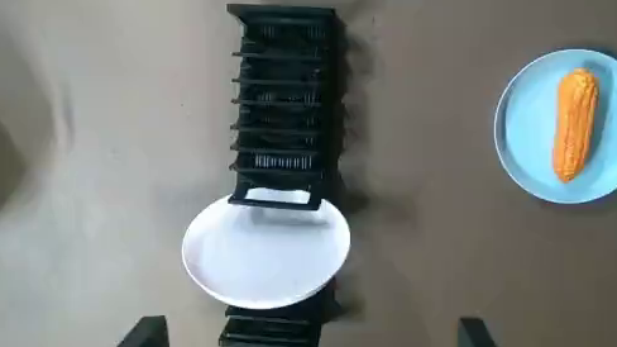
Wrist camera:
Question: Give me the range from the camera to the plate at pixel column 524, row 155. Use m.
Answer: 0.606 m

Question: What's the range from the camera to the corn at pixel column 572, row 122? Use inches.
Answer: 22.1 in

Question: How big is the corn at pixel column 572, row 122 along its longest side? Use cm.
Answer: 13.1 cm

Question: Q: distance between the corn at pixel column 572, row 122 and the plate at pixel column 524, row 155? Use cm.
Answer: 7.1 cm

